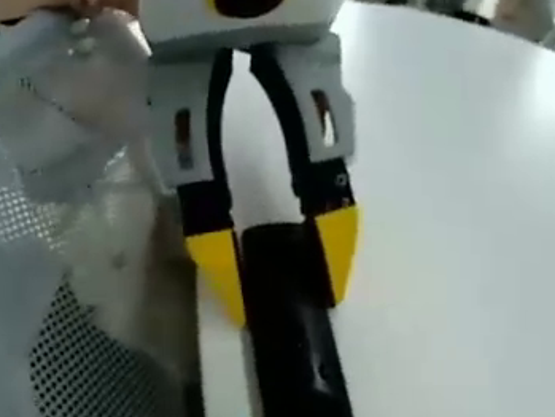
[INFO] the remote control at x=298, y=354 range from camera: 13.5 cm
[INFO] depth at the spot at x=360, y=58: 38.9 cm
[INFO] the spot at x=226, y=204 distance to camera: 14.8 cm
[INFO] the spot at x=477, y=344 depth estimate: 14.7 cm
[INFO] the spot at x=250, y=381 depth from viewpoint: 14.2 cm
